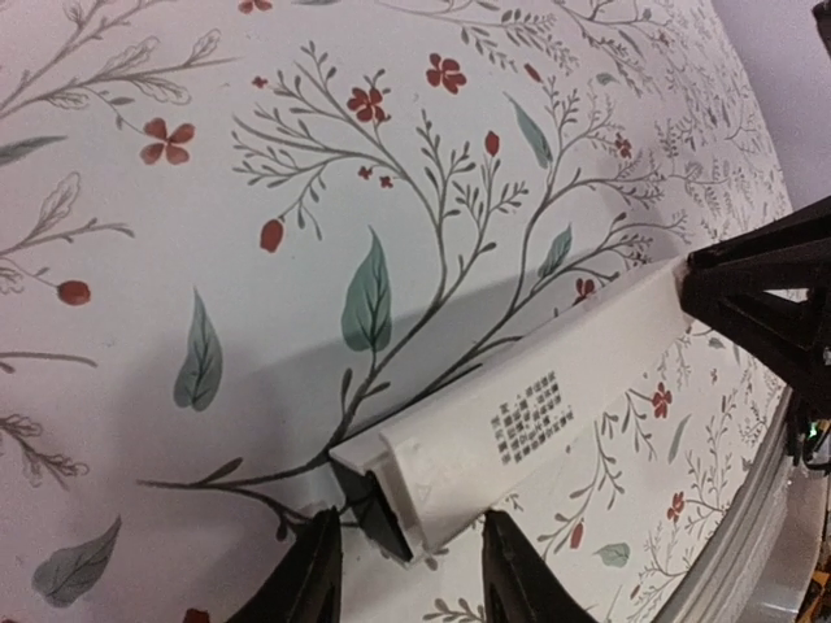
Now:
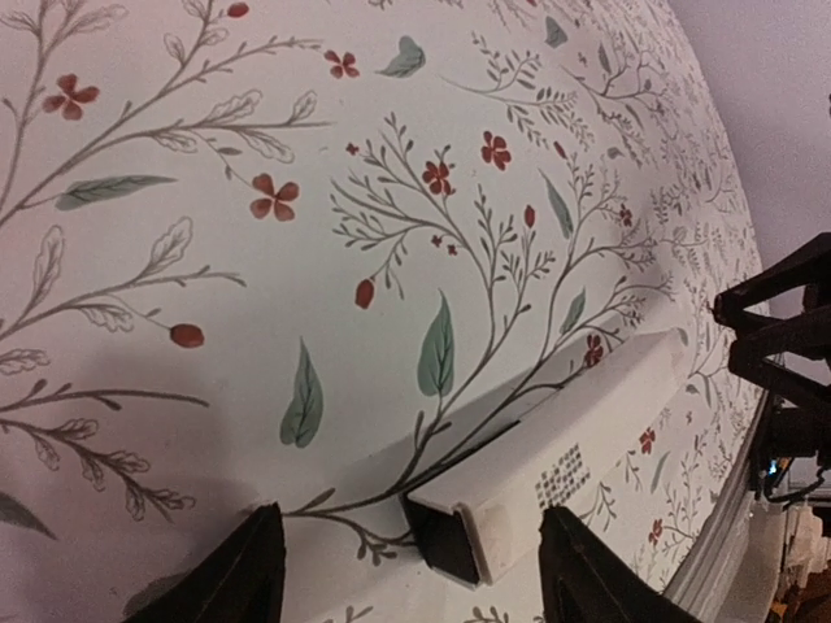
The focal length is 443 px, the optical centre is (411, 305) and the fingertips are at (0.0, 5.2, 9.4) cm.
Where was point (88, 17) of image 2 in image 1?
out of view
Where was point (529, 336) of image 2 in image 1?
[495, 280]
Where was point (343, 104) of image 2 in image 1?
[251, 38]
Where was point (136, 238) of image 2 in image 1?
[27, 199]
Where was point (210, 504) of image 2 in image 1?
[104, 471]
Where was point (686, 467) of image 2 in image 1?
[712, 432]
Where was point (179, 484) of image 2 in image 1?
[71, 450]
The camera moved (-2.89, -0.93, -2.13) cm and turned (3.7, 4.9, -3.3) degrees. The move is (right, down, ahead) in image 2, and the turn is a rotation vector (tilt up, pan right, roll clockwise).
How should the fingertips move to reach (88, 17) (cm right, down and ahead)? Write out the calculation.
Same point in image 1: out of view, so can't triangulate
Depth by eye ~ 8.1 cm
Right of the camera ~ -8.9 cm
Down from the camera ~ -7.9 cm
Offset = (right, down, depth) - fingertips = (-8.9, -7.9, 8.1) - (0.0, 5.2, 9.4) = (-8.9, -13.1, -1.3) cm
Between the fingers? no
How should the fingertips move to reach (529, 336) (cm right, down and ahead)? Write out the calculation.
Same point in image 1: (495, 280)
Lens distortion: small
With the camera's turn undone = (495, 280) rotated by (-3.7, -4.9, 3.3) degrees = (457, 312)
Shift in x = 457 - 529 = -72 px
Pixels from centre = 457 - 411 = 46 px
Depth = (focal length * move right - pixels from centre * move ahead) / shift = (443 * (-2.89) - 46 * (-2.13)) / (-72) = (-1280.27 - (-97.98)) / (-72) = -1182.29 / (-72) = 16.4 cm
Right of the camera = (x - centre x) * depth / focal length = (529 - 411) * 16.4 / 443 = 4.4 cm
Down from the camera = (y - centre y) * depth / focal length = (336 - 305) * 16.4 / 443 = 1.1 cm
Offset = (right, down, depth) - fingertips = (4.4, 1.1, 16.4) - (0.0, 5.2, 9.4) = (4.4, -4.1, 7.0) cm
Between the fingers? no
